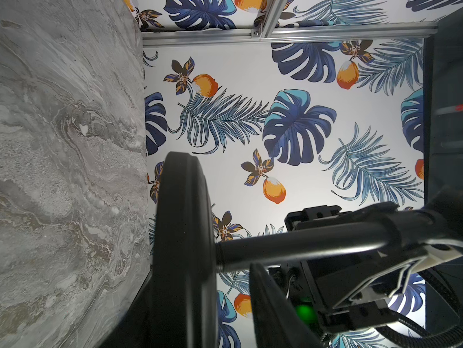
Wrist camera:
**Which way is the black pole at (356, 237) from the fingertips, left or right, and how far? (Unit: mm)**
right 94

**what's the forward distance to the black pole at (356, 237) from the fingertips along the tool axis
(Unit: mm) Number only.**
30

